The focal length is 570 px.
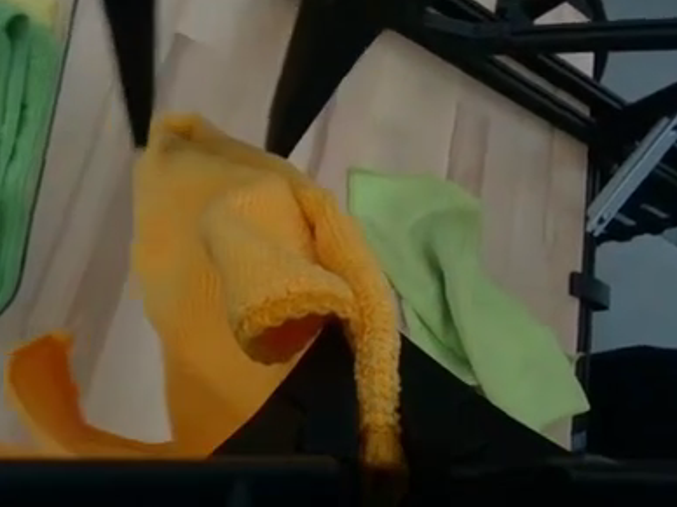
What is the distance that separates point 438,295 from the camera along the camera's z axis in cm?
49.0

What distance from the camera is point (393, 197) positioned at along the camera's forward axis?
1.666 ft

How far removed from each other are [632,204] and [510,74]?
28.6cm

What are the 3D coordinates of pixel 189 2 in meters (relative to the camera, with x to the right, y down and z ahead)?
(-0.121, -0.204, 0.453)

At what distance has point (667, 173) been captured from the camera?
73.5 centimetres

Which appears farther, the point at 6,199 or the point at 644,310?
the point at 644,310

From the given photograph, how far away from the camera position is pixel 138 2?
0.126 meters

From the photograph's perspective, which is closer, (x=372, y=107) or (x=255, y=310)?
(x=255, y=310)

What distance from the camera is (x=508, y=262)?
22.46 inches

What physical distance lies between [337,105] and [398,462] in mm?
465

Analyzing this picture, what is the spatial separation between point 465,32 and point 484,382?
0.339 m

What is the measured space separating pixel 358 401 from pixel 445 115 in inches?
21.00

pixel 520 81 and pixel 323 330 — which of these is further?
pixel 520 81

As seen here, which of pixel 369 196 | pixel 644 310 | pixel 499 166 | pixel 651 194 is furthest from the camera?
pixel 644 310

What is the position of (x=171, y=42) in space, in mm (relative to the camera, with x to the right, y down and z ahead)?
(-131, -166, 438)

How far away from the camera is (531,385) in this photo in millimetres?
509

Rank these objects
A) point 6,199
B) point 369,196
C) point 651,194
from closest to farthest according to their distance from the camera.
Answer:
point 6,199 < point 369,196 < point 651,194

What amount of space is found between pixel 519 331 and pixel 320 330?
443 millimetres

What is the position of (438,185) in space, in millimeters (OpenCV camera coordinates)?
(91, -62, 523)

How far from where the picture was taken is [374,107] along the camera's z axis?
52.9 centimetres

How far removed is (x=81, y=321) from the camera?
0.361 metres

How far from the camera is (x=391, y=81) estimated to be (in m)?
0.546

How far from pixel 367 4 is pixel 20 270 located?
28.2 cm
